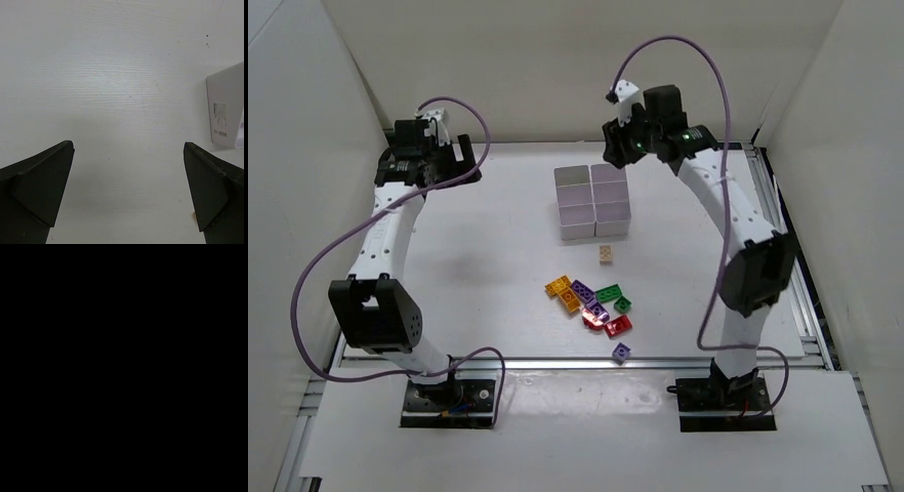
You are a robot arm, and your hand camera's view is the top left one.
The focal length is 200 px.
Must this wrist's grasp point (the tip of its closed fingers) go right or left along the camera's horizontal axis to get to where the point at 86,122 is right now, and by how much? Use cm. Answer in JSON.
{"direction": "left", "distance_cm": 6.8}

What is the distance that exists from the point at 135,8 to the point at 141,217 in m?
0.406

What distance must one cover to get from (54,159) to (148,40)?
0.334 meters

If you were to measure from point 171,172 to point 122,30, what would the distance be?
29.1cm

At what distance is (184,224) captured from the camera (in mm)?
402

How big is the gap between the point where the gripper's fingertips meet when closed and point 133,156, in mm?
241

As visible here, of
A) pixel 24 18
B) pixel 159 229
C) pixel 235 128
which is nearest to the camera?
pixel 235 128

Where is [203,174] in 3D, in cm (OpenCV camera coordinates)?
(4.3, 2.8, 10.2)

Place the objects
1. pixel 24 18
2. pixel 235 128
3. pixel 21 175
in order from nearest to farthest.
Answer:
pixel 21 175, pixel 235 128, pixel 24 18

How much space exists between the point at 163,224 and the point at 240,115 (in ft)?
0.844

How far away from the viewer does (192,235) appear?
15.94 inches

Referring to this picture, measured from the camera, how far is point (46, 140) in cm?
36.1

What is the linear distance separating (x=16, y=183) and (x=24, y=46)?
0.337 metres

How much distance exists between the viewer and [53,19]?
0.360 meters

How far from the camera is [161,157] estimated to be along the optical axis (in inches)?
15.44

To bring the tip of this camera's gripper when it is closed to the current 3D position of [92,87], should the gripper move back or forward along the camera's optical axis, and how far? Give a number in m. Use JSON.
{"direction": "forward", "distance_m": 0.222}

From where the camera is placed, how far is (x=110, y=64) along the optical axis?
375 mm

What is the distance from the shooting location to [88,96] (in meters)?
0.370

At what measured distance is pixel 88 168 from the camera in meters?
0.372

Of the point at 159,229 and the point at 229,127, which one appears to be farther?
the point at 159,229

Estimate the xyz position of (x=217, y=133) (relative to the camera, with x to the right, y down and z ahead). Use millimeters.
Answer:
(187, 23, 376)

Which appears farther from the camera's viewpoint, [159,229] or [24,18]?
[159,229]

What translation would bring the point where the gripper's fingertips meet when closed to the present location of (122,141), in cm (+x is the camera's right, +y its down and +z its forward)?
(-0.3, 1.9, 23.1)

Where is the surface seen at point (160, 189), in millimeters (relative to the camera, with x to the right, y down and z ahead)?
(77, 136, 393)

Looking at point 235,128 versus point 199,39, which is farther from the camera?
point 199,39

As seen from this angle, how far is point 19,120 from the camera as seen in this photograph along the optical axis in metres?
0.355

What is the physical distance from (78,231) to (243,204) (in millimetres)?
375
